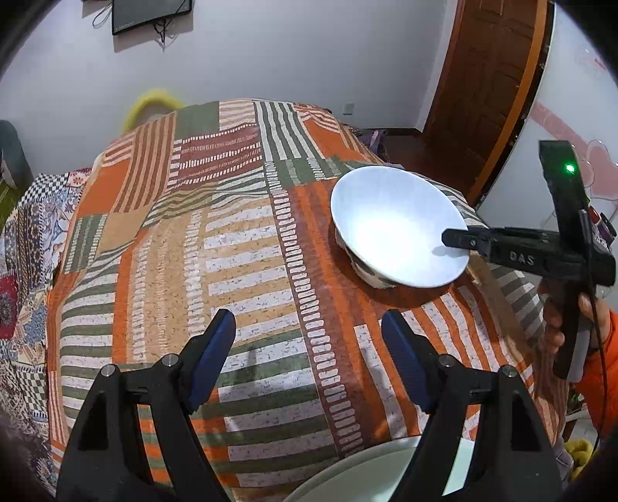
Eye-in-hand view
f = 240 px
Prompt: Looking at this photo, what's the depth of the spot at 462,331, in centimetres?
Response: 18.2 cm from the camera.

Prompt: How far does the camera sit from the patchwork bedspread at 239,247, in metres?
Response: I'd say 0.228 m.

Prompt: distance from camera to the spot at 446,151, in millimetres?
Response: Close to 1699 mm.

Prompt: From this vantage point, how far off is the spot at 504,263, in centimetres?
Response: Around 12.9 cm.

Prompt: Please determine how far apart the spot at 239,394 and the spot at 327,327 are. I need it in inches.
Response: Roughly 3.4 in in a straight line.

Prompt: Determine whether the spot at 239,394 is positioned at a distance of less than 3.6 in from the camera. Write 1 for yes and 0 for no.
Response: 0

